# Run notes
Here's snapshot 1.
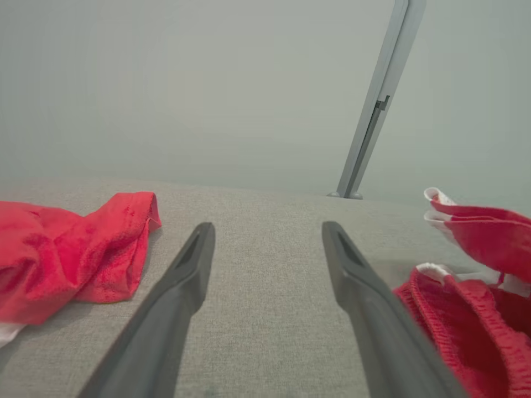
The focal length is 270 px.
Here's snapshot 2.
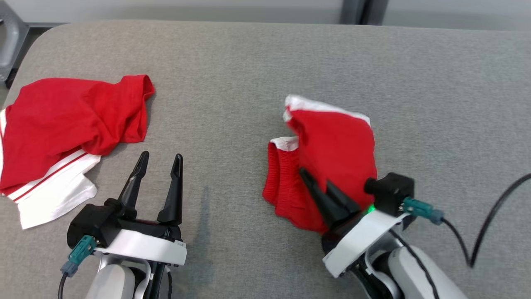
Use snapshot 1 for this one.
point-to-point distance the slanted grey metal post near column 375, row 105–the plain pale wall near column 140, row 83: 54 cm
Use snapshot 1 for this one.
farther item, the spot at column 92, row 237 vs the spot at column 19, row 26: The spot at column 19, row 26
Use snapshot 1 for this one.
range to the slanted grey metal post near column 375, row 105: 66 cm
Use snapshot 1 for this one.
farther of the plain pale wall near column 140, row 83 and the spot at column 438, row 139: The spot at column 438, row 139
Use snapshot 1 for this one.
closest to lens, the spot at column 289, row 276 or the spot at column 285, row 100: The spot at column 289, row 276
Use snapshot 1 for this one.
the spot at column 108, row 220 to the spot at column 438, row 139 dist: 79 cm
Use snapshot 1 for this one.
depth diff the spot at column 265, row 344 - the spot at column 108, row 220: -4 cm
